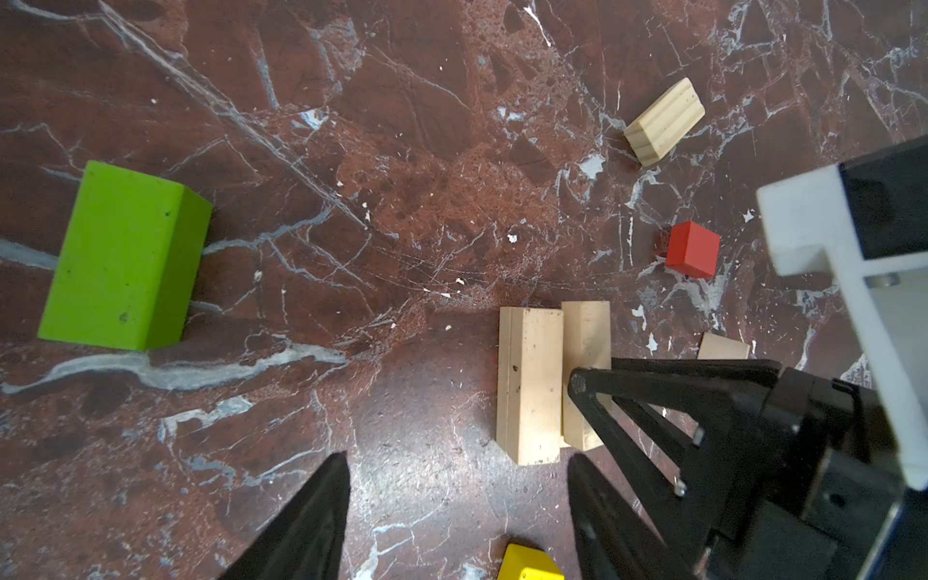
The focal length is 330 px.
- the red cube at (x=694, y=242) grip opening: 35 mm.
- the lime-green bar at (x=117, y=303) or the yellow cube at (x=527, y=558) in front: The lime-green bar.
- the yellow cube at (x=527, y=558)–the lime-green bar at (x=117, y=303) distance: 222 mm.
